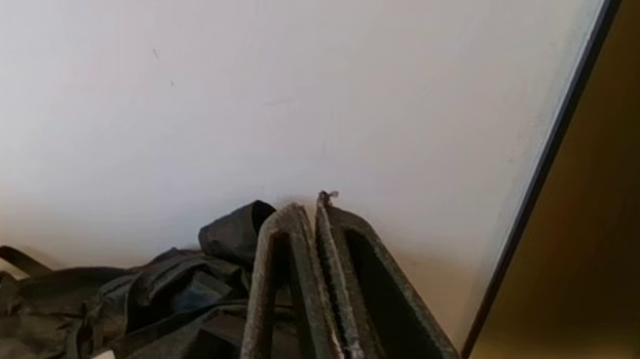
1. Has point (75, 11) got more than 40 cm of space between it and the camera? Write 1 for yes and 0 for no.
1
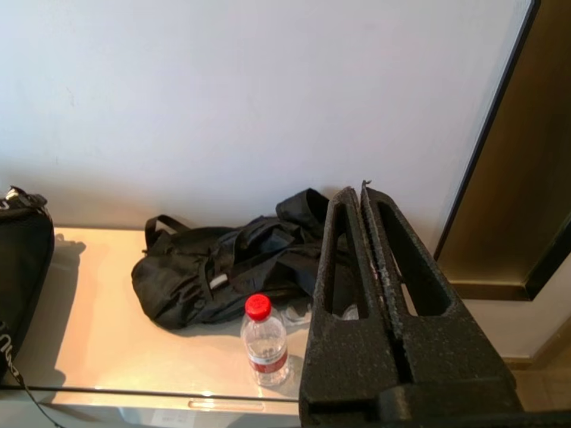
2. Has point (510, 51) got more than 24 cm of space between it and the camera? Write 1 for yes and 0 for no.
1
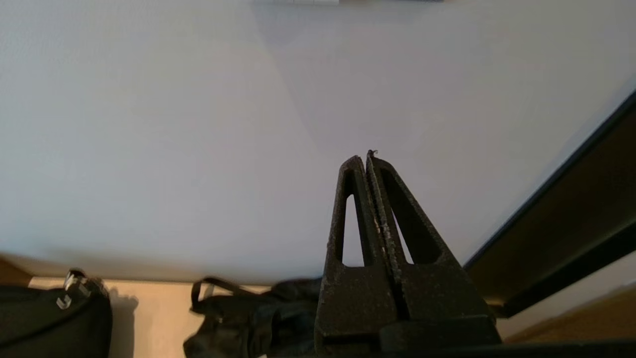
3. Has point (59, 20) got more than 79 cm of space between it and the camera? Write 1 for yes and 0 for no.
0
